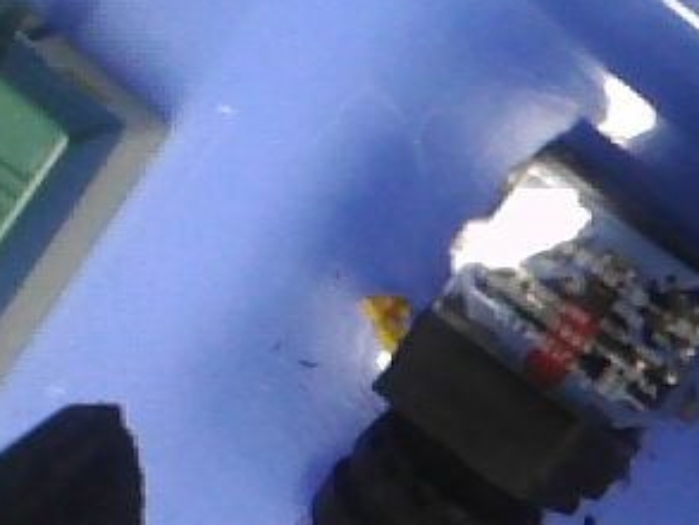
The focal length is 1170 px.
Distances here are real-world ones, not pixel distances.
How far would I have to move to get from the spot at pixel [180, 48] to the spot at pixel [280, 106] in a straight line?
Close to 0.7 in.
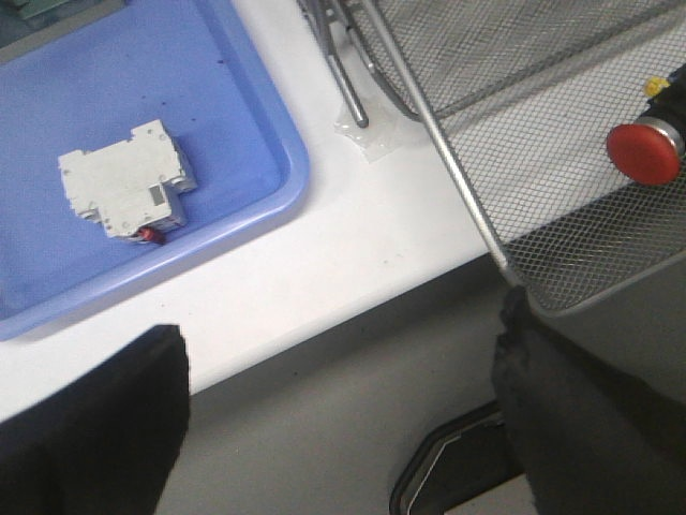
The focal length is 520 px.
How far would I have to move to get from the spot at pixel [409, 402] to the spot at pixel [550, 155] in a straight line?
Close to 31.7 in.
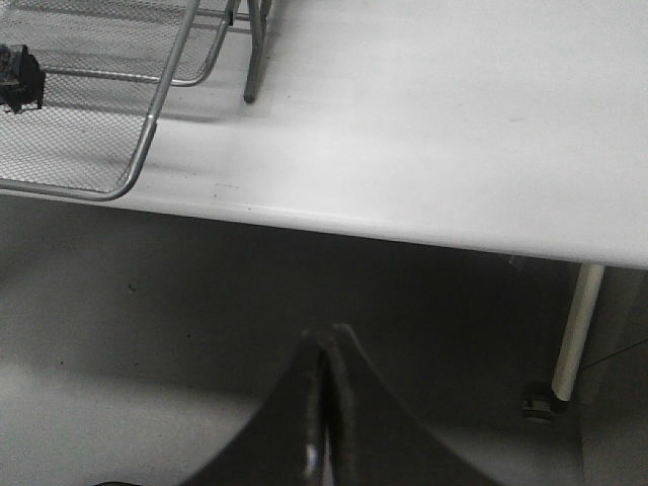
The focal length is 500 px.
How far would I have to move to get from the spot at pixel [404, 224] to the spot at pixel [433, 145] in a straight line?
Close to 3.3 in.
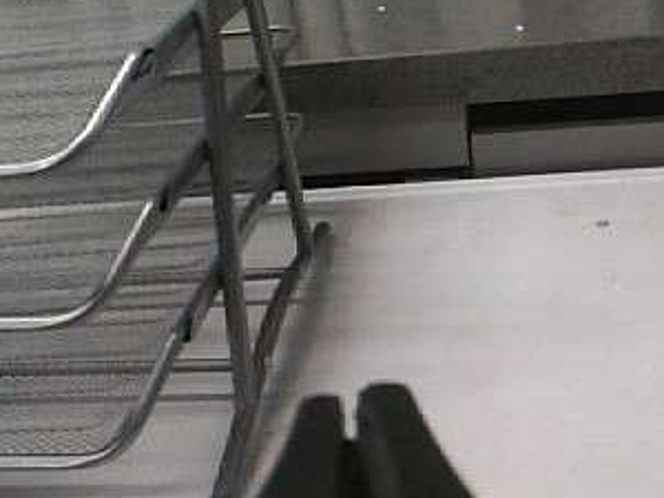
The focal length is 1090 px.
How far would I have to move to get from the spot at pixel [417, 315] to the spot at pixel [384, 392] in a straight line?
Close to 19.0 in.
